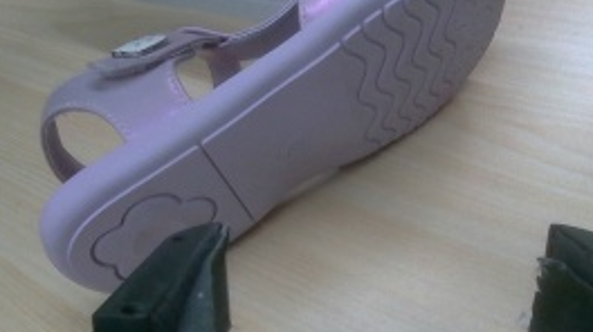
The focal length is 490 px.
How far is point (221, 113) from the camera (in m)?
0.14
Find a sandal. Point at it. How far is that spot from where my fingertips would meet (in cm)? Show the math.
Where the fingertips would meet: pixel (376, 248), depth ≈ 11.2 cm
Sandal: pixel (367, 52), depth ≈ 14.7 cm
Ahead = object depth − fingertip depth = 14.7 − 11.2 = 3.5 cm
Right of the fingertips ≈ 0.0 cm
Down from the fingertips ≈ -5.7 cm
Total distance = √(ahead² + right² + down²) = √(3.5² + 0.0² + (-5.7)²) = 6.7 cm
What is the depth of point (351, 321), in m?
0.15
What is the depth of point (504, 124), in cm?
19.4
